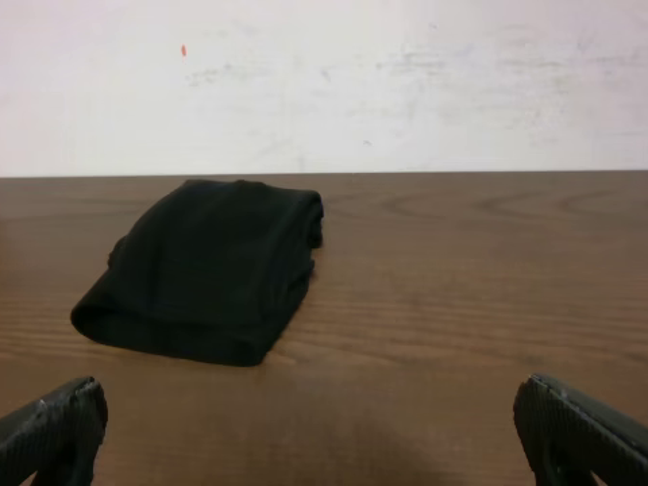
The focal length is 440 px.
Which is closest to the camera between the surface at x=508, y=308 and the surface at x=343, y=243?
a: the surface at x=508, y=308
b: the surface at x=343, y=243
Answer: a
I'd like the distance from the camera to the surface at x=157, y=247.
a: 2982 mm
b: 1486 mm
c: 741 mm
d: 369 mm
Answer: d
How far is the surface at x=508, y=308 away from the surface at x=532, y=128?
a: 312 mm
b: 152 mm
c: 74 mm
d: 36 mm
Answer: a
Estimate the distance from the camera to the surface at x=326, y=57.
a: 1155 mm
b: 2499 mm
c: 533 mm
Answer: c
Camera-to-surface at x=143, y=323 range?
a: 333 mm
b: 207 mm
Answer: a
